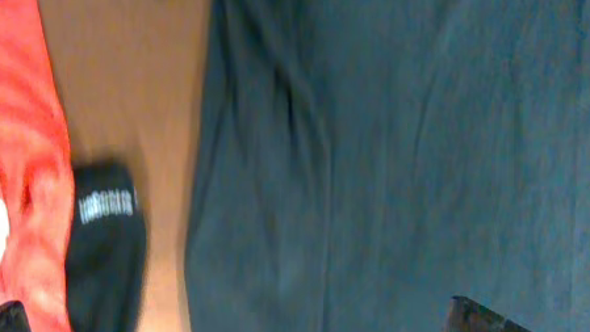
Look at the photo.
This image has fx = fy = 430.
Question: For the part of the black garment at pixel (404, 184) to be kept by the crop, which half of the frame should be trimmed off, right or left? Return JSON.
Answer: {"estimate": "left"}

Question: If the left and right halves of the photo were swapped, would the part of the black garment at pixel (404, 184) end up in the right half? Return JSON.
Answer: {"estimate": "no"}

